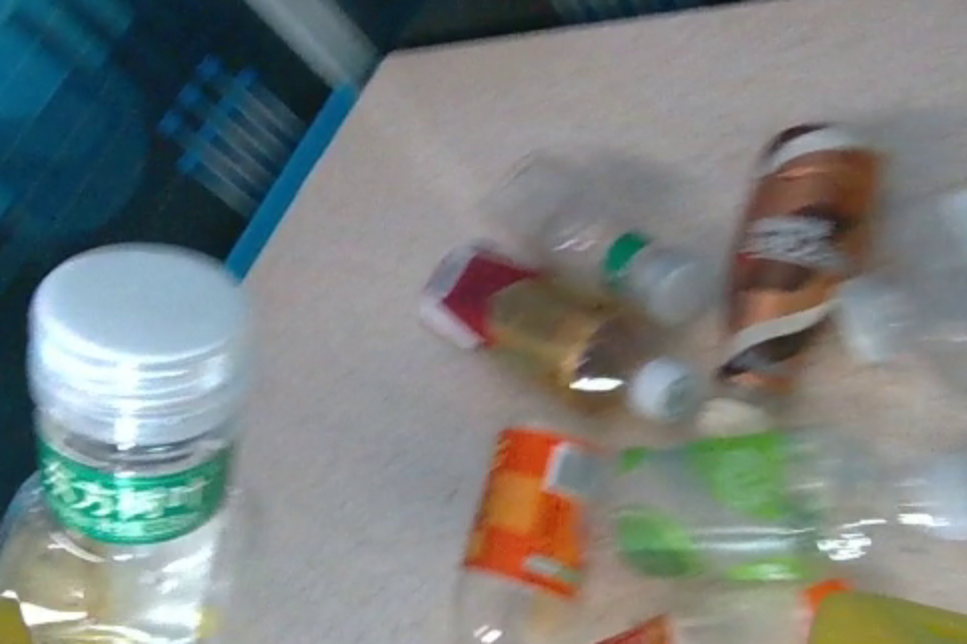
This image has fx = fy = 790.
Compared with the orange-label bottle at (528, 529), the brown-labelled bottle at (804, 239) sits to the right in the photo.
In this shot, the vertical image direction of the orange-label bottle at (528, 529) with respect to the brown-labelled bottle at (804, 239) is down.
